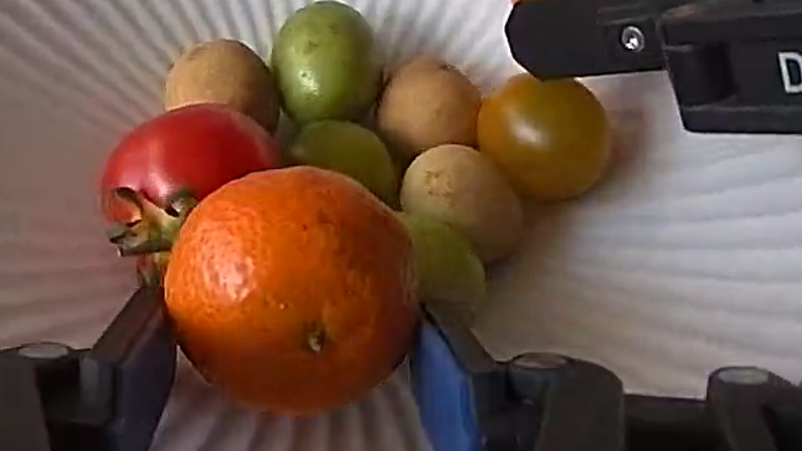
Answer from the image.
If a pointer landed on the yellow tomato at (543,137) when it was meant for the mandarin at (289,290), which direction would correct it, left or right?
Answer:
left
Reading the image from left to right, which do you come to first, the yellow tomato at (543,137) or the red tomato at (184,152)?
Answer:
the red tomato
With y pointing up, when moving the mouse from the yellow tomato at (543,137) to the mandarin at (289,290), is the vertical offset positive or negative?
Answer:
negative
